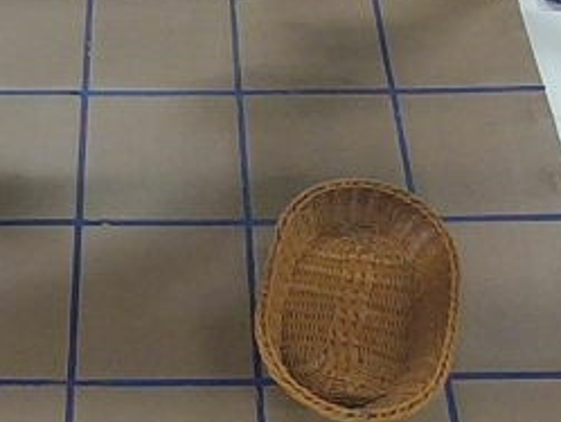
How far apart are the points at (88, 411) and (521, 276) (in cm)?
61.3
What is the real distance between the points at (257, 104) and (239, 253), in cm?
26.5
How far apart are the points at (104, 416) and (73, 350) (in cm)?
10.0
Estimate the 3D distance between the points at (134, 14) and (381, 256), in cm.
58.9
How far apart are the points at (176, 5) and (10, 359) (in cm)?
67.7
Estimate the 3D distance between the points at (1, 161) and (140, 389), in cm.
41.4
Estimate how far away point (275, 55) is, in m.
1.34
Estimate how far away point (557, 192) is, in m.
1.20
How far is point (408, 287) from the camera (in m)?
1.11
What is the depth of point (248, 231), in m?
1.17
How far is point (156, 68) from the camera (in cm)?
132.0
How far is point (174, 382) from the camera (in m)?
1.06
